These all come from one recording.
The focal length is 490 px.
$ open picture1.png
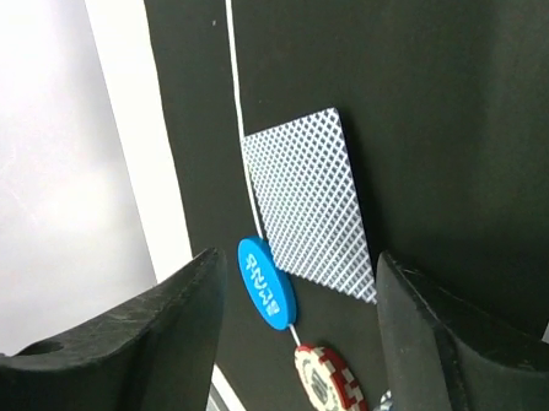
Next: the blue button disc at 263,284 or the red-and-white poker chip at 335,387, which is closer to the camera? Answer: the red-and-white poker chip
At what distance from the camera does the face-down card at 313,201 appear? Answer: 18.0 centimetres
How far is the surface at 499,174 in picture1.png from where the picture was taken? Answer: 10.2 centimetres
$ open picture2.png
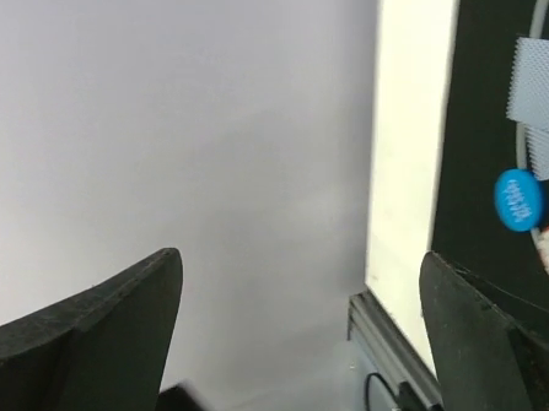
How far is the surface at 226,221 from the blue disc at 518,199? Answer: 41.8 centimetres
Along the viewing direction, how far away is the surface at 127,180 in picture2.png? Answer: 64.1 centimetres
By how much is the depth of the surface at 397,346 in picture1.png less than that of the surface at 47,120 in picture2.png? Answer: 47.8 centimetres
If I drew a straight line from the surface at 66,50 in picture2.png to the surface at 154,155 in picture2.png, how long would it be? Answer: 15.6 centimetres
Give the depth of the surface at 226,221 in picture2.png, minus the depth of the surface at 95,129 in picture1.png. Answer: 17.6 centimetres
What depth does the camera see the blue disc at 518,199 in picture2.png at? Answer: 36.6 centimetres
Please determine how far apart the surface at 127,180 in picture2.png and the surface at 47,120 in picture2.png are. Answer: 11.6 centimetres
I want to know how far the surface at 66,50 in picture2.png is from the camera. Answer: 57.1 centimetres
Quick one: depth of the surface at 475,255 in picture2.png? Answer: 44.3 centimetres
